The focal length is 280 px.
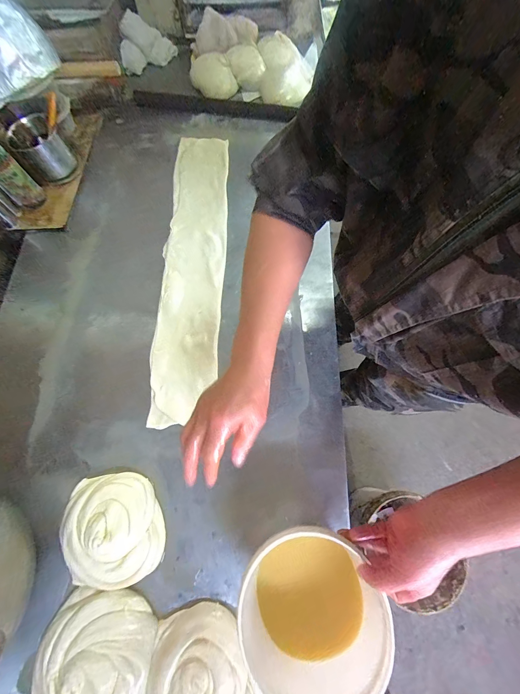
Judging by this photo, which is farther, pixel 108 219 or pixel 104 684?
pixel 108 219

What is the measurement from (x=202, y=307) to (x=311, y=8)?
1181 millimetres

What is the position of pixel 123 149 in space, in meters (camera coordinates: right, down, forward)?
(-0.394, -0.567, 0.815)

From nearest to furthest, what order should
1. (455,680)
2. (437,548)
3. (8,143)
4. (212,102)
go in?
(437,548), (8,143), (212,102), (455,680)

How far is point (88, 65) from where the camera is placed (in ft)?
2.588

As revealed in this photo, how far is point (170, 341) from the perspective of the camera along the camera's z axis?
0.622 m

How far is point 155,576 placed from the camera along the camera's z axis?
497 mm

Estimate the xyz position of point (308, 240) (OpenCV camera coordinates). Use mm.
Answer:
(65, -142, 381)

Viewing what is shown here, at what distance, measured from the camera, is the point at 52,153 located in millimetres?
714

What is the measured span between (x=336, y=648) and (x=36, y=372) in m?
0.747

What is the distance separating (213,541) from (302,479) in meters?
0.195

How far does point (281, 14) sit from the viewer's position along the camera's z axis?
997 mm

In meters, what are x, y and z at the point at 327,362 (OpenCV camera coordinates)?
(0.146, 0.034, 0.615)

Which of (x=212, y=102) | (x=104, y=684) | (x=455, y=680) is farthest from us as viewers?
(x=455, y=680)

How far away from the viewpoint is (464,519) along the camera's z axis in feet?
1.063

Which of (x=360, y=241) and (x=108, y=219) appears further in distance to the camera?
(x=108, y=219)

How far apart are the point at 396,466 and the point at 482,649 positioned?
68.6 cm

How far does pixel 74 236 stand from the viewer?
0.772 metres

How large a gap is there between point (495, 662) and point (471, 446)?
81.4cm

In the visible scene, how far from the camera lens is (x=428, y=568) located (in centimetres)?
32.0

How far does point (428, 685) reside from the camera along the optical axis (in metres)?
1.073

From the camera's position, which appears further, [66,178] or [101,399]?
[66,178]

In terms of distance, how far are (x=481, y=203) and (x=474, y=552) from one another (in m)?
0.355
